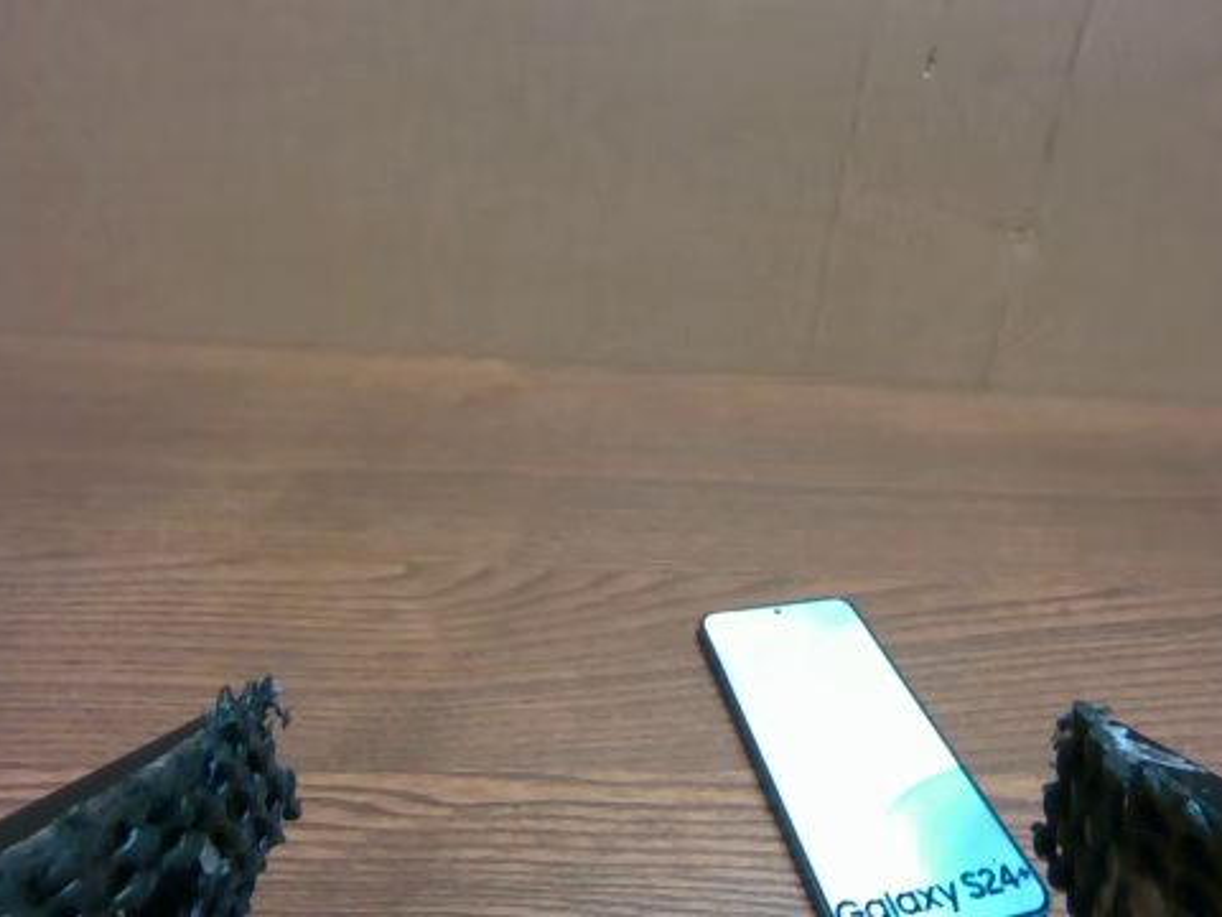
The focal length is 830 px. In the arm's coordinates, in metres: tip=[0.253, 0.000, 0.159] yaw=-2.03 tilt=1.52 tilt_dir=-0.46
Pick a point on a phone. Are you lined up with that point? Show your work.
Phone: pixel (907, 849)
Spot straight below the gripper: below the image
Gap right in the image ≈ 0.097 m
Gap up in the image ≈ 0.110 m
Image right, in the arm's axes = (cos(yaw), sin(yaw)) = (cos(-2.03), sin(-2.03)) = (-0.443, -0.896)
Image up, in the arm's axes = (-sin(yaw), cos(yaw)) = (0.896, -0.443)
Move = gap right × image right + gap up × image up = 0.097 × (-0.443, -0.896) + 0.110 × (0.896, -0.443) = (0.056, -0.136) m
New position = tip + move = (0.253, 0.000) + (0.056, -0.136) = (0.309, -0.136) m
Length of the move = √(0.056² + (-0.136)²) = 0.147 m
Lined up (within 0.02 m)? 0.147 ≥ 0.02, so no
